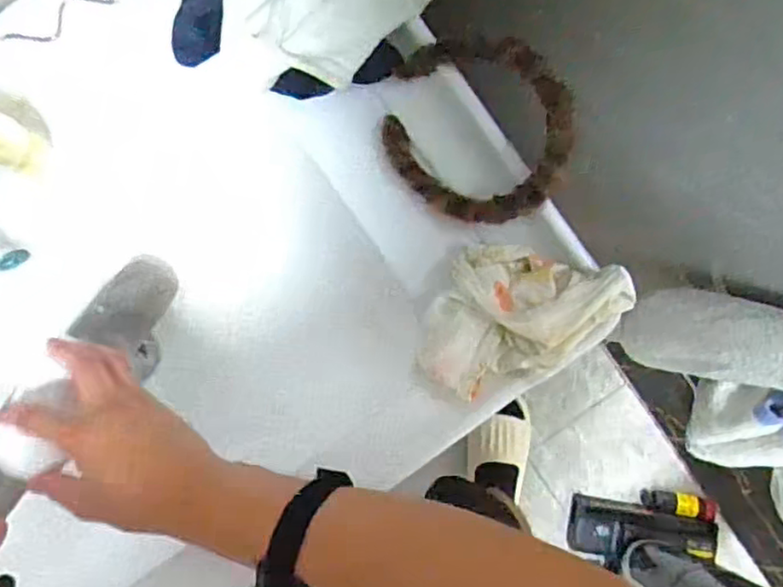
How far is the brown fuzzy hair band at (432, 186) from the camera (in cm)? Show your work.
Endpoints: (381, 132), (575, 132)
Actual size: about 15.4 cm
Apparent size = 575 - 381 = 194 px
Focal length: about 660 px
Distance from the camera = focal length * actual size / apparent size = 660 * 15.4 / 194 = 52.4 cm
